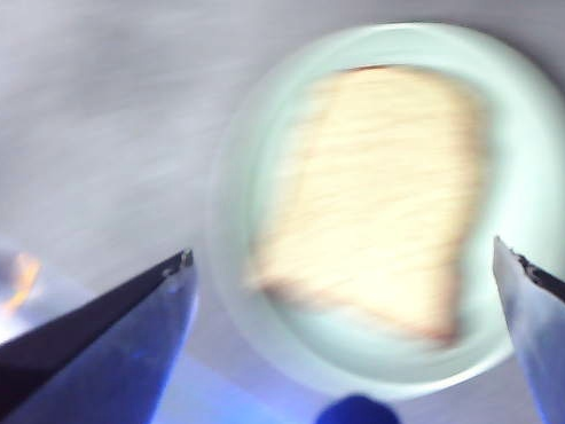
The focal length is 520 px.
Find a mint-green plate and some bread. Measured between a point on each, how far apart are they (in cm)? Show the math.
Mint-green plate: pixel (538, 198), depth ≈ 25.6 cm
Bread: pixel (369, 221), depth ≈ 27.1 cm
Offset in the image plane ≈ 8.4 cm
Depth offset = 27.1 − 25.6 = 1.5 cm
Total distance = √(offset in the image plane² + depth offset²) = √(8.4² + 1.5²) = 8.5 cm
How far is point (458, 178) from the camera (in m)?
0.256
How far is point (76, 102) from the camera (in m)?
0.450
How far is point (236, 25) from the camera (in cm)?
38.1
